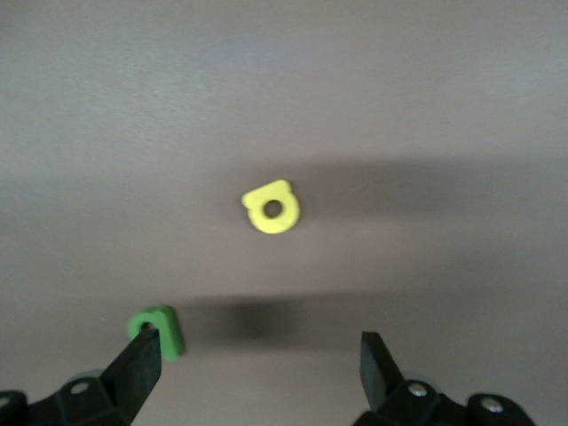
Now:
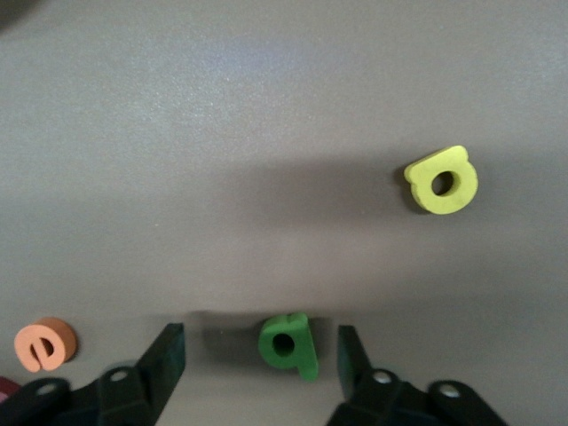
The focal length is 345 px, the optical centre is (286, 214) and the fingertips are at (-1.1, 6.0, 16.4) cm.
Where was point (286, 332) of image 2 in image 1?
[150, 321]
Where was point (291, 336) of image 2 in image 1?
[155, 324]
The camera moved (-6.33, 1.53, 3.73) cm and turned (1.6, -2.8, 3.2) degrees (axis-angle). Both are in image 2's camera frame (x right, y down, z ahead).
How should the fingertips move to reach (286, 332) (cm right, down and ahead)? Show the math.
Match in image 1: (150, 321)
Lens distortion: small
With the camera's turn undone = (150, 321) rotated by (-1.6, 2.8, -3.2) degrees = (174, 337)
Shift in x = 174 − 286 = -112 px
Pixels from centre = 174 − 286 = -112 px
Depth = (focal length × move right − pixels from centre × move ahead) / shift = (345 × (-6.33) − (-112) × 3.73) / (-112) = (-2183.85 − (-417.76)) / (-112) = -1766.09 / (-112) = 15.8 cm
Right of the camera = (x − centre x) × depth / focal length = (286 − 286) × 15.8 / 345 = 0.0 cm
Down from the camera = (y − centre y) × depth / focal length = (332 − 214) × 15.8 / 345 = 5.4 cm
From the fingertips = (right, down, depth) − fingertips = (0.0, 5.4, 15.8) − (-1.1, 6.0, 16.4) = (1.1, -0.6, -0.6) cm
Would the fingertips close on that exact spot? yes
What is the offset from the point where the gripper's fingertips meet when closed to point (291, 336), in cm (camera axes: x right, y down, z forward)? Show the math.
Match in image 1: (155, 324)
Lens distortion: small
With the camera's turn undone = (155, 324) rotated by (-1.6, 2.8, -3.2) degrees = (179, 339)
Shift in x = 179 − 291 = -112 px
Pixels from centre = 179 − 286 = -107 px
Depth = (focal length × move right − pixels from centre × move ahead) / shift = (345 × (-6.33) − (-107) × 3.73) / (-112) = (-2183.85 − (-399.11)) / (-112) = -1784.74 / (-112) = 15.9 cm
Right of the camera = (x − centre x) × depth / focal length = (291 − 286) × 15.9 / 345 = 0.2 cm
Down from the camera = (y − centre y) × depth / focal length = (336 − 214) × 15.9 / 345 = 5.6 cm
From the fingertips = (right, down, depth) − fingertips = (0.2, 5.6, 15.9) − (-1.1, 6.0, 16.4) = (1.3, -0.4, -0.5) cm
Would the fingertips close on that exact spot? yes
